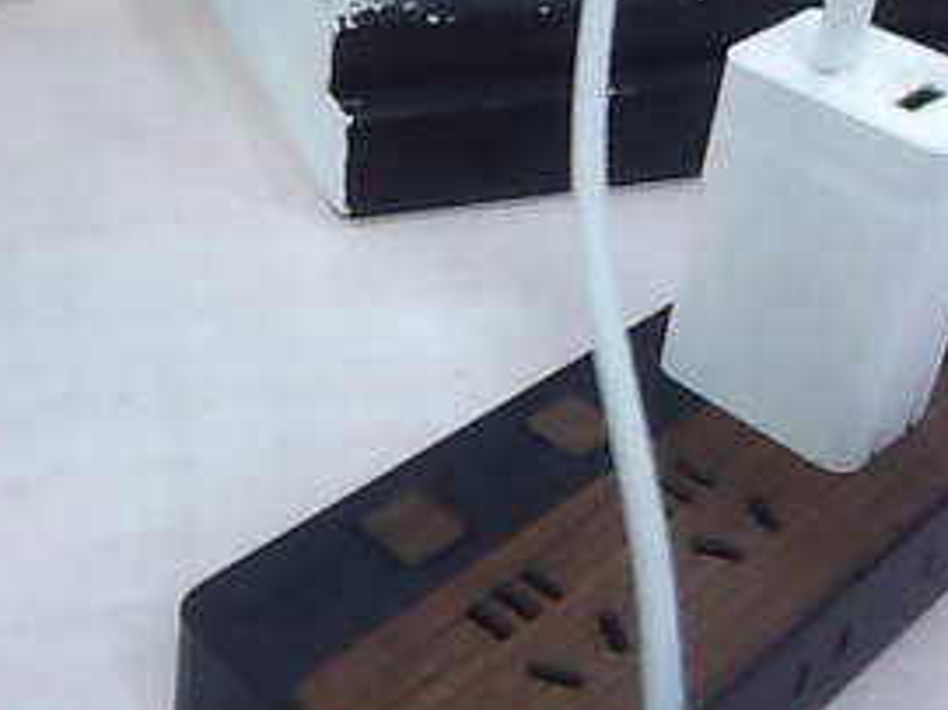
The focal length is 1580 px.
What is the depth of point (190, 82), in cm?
44.9
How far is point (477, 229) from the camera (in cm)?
39.9
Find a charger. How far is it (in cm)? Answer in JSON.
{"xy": [855, 180], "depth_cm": 25.3}
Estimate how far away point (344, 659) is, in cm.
23.6
